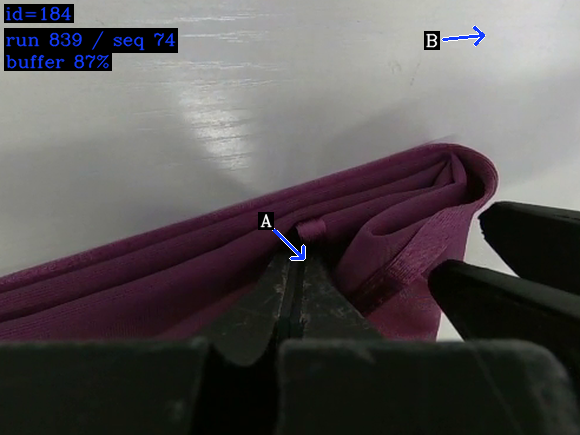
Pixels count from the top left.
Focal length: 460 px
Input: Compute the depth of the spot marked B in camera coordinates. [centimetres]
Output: roughly 14.7 cm
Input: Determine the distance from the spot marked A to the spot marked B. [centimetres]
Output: roughly 9.5 cm
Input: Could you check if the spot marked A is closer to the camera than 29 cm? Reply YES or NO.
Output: YES
